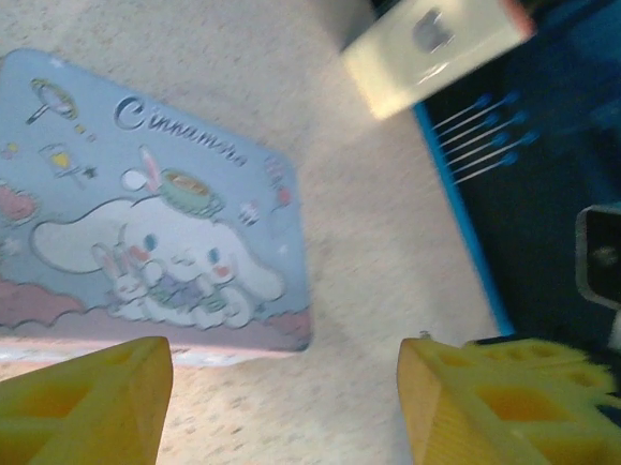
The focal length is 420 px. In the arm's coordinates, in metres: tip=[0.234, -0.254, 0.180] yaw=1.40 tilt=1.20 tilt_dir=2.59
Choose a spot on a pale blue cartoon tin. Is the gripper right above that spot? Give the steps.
Pale blue cartoon tin: pixel (119, 219)
Where the gripper would land: (40, 416)
Gap right in the image ≈ -0.012 m, after correcting for the viewing angle (in raw pixels, the point is right of the landing spot)
Gap up in the image ≈ 0.073 m
Image right, in the arm's axes = (cos(yaw), sin(yaw)) = (cos(1.40), sin(1.40)) = (0.170, 0.985)
Image up, in the arm's axes = (-sin(yaw), cos(yaw)) = (-0.985, 0.170)
Move = gap right × image right + gap up × image up = -0.012 × (0.170, 0.985) + 0.073 × (-0.985, 0.170) = (-0.074, 0.001) m
Target = tip + move = (0.234, -0.254) + (-0.074, 0.001) = (0.160, -0.253) m
Distance to move = √((-0.074)² + 0.001²) = 0.074 m
Lined up (within 0.02 m)? 0.074 ≥ 0.02, so no
